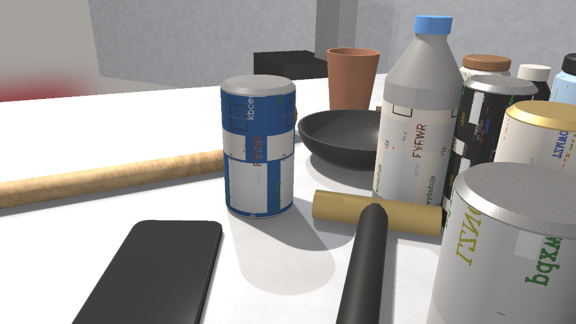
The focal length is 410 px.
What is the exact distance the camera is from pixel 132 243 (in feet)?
1.071

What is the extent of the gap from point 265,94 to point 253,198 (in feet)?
0.311

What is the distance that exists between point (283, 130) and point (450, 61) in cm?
15.0

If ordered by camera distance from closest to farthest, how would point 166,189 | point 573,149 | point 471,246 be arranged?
point 471,246
point 573,149
point 166,189

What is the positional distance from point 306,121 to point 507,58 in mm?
316

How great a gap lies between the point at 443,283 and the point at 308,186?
0.237 metres

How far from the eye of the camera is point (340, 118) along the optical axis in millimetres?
568

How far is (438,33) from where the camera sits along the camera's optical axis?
0.335m

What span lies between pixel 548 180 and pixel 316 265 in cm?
17.1

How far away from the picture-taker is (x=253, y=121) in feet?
1.109

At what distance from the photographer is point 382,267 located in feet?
0.945

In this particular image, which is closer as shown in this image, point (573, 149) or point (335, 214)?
point (573, 149)

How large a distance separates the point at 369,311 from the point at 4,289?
250 millimetres

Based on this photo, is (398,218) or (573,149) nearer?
(573,149)

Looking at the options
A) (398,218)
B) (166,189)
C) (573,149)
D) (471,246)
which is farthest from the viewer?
(166,189)

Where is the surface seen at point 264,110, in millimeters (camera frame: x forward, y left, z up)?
(336, 19, 42)

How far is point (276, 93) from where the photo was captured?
334mm

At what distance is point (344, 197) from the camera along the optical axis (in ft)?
1.205

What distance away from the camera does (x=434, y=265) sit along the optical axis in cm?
32.2

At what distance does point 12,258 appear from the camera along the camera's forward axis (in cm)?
32.0

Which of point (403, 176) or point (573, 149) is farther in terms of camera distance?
point (403, 176)

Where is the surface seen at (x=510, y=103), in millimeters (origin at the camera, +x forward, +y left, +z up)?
(300, -162, 42)

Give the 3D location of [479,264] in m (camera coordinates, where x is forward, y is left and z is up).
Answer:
(0.193, -0.090, -0.048)
